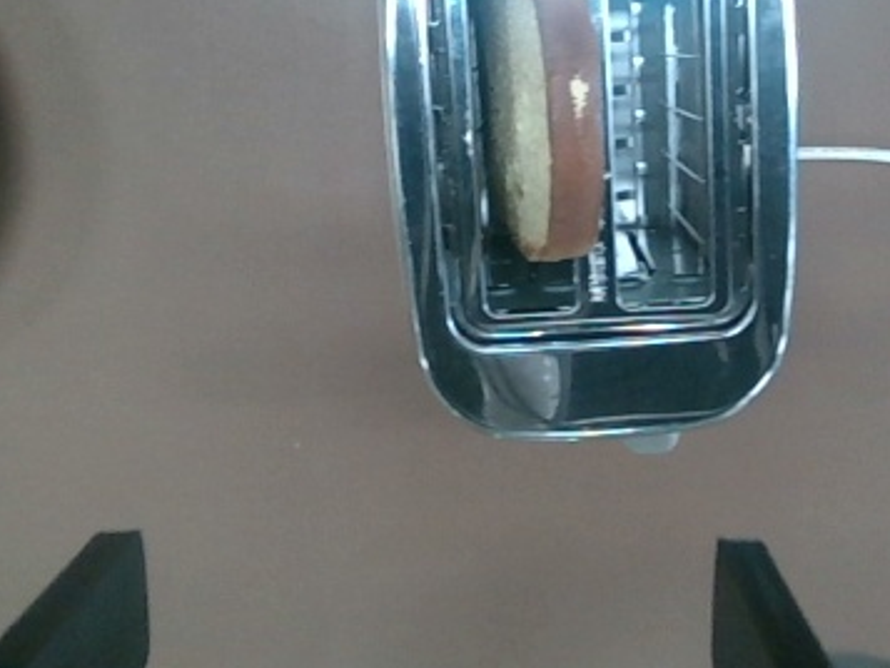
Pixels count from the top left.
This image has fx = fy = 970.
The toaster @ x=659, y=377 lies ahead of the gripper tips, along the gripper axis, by 0.210 m.
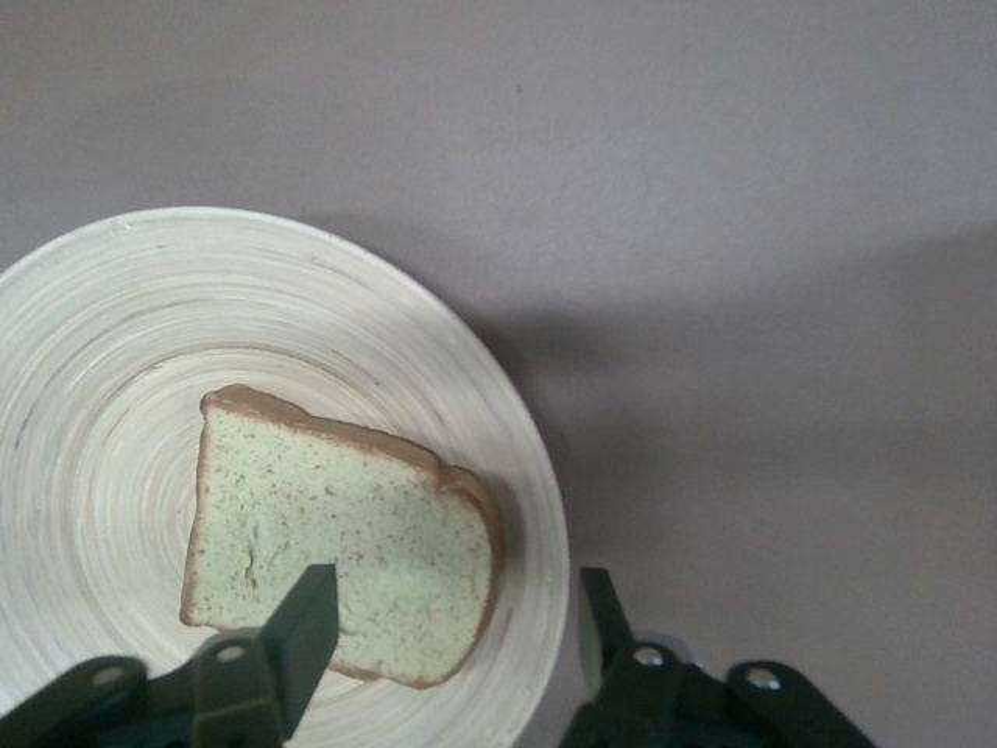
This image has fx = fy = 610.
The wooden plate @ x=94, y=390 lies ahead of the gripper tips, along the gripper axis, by 0.109 m.
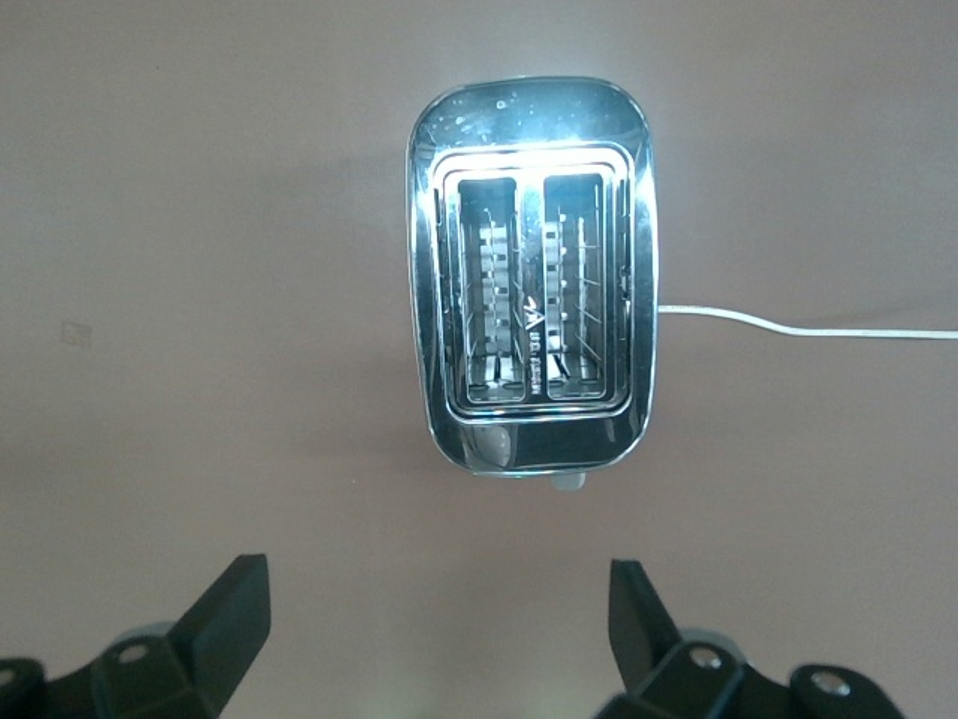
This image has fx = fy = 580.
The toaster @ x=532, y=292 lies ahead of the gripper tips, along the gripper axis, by 0.210 m.
